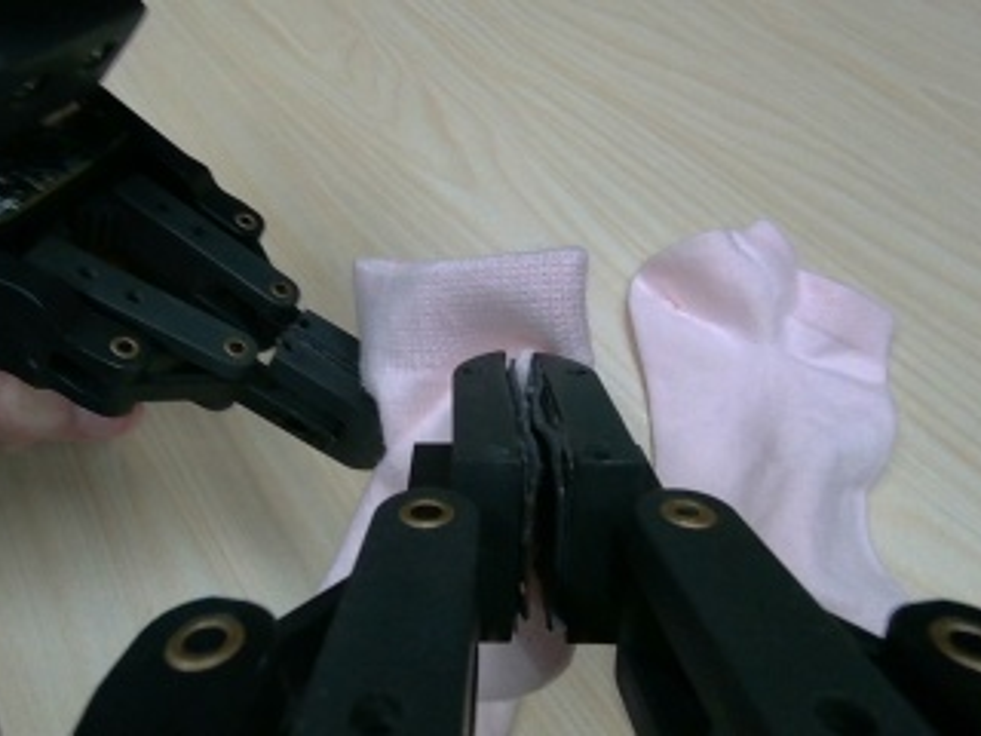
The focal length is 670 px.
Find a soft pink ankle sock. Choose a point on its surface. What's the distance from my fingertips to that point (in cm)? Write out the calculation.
Where the fingertips would meet: at (514, 406), depth ≈ 11.2 cm
Soft pink ankle sock: at (761, 341), depth ≈ 23.2 cm
Forward = object depth - fingertip depth = 23.2 - 11.2 = 12.0 cm
Right of the fingertips ≈ 9.6 cm
Down from the fingertips ≈ -1.5 cm
Distance = sqrt(forward^2 + right^2 + down^2) = sqrt(12.0^2 + 9.6^2 + (-1.5)^2) = 15.4 cm
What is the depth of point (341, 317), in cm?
26.0
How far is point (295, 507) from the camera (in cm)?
22.4
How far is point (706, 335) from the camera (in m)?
0.238
